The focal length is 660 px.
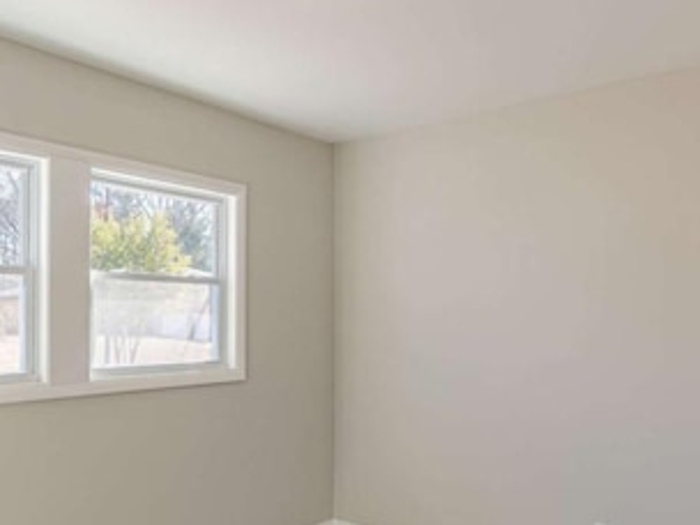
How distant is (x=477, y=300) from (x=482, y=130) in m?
0.94

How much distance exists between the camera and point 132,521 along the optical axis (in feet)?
9.75

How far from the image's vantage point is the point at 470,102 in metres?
3.64

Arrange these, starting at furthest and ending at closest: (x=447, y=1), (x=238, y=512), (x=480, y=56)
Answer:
(x=238, y=512)
(x=480, y=56)
(x=447, y=1)

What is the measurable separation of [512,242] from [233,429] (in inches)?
72.1

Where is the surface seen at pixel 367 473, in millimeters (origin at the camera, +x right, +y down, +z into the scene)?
(98, 1349, 4101)

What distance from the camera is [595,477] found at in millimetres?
3307

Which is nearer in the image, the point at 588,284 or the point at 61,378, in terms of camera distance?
the point at 61,378

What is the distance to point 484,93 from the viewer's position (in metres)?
3.51

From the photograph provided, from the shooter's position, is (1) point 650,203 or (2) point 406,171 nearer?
(1) point 650,203

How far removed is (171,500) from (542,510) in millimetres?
1925

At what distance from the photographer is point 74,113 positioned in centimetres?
289

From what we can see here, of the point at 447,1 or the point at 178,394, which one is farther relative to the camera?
the point at 178,394

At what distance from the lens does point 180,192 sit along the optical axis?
11.3 ft

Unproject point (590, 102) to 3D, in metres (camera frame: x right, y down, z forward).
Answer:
(1.18, -0.78, 3.48)

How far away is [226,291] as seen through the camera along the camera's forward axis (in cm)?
366

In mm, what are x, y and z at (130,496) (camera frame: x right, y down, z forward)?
(-1054, 1119, 2975)

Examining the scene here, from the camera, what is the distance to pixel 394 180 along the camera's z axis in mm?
4127

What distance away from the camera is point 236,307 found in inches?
143

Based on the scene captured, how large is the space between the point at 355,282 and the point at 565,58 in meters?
1.80

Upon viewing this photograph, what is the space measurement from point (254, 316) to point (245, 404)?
502mm

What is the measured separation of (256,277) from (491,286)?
132 centimetres

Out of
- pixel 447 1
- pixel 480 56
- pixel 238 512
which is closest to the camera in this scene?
pixel 447 1
